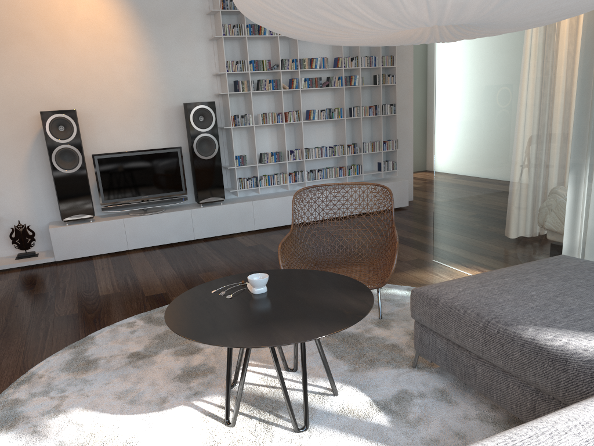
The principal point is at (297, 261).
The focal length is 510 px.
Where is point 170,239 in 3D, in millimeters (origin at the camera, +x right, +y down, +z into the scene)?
(-1246, -217, 5043)

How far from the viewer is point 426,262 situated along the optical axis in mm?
4004

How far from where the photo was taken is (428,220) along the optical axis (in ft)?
17.7

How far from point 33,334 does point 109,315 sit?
452 mm

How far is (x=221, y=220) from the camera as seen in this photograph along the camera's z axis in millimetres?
5205

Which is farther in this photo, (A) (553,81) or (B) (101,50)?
(B) (101,50)

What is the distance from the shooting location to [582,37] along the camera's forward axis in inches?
102

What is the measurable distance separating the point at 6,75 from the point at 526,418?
4806 millimetres

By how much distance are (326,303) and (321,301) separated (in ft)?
0.10

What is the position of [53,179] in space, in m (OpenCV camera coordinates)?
(-2.29, -0.77, 4.82)

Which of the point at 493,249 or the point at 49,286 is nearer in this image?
the point at 493,249

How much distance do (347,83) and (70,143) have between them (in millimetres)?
2884

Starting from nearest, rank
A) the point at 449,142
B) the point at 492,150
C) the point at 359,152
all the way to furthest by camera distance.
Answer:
the point at 492,150 → the point at 449,142 → the point at 359,152

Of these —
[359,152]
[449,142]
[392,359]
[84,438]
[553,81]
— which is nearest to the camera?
[84,438]

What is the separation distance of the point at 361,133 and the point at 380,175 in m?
0.57

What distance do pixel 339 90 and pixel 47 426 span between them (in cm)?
458

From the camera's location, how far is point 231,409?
219cm

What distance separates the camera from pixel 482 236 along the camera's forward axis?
349 cm

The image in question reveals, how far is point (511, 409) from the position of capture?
186 centimetres

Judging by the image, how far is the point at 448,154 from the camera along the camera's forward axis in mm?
3663

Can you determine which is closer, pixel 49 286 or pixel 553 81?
pixel 553 81

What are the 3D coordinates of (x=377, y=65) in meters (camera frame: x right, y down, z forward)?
(0.90, -2.17, 5.69)

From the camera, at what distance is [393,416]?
207 centimetres
